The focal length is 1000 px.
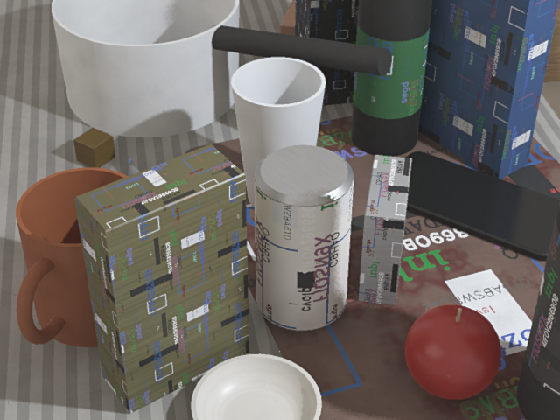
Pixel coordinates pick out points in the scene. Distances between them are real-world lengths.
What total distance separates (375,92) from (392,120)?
0.031m

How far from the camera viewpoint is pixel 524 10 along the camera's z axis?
754mm

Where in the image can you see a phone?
[481, 205]

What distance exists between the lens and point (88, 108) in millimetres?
904

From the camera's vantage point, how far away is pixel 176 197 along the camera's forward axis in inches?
22.85

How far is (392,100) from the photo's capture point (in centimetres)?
84.3

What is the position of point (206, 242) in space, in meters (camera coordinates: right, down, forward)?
(-0.045, 0.020, 0.610)

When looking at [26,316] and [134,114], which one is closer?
[26,316]

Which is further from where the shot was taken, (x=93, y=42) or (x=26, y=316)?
(x=93, y=42)

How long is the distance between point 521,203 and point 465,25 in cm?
15.2

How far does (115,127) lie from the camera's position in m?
0.901

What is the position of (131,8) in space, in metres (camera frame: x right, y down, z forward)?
(-0.148, -0.202, 0.997)

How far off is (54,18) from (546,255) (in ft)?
1.529

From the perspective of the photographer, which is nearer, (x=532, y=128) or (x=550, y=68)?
(x=532, y=128)

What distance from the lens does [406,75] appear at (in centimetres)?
83.0

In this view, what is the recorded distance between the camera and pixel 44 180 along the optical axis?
0.697 meters

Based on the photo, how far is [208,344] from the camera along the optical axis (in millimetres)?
665

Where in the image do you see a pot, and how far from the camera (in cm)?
(173, 70), 86.3 cm

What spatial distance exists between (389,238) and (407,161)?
7.0 centimetres
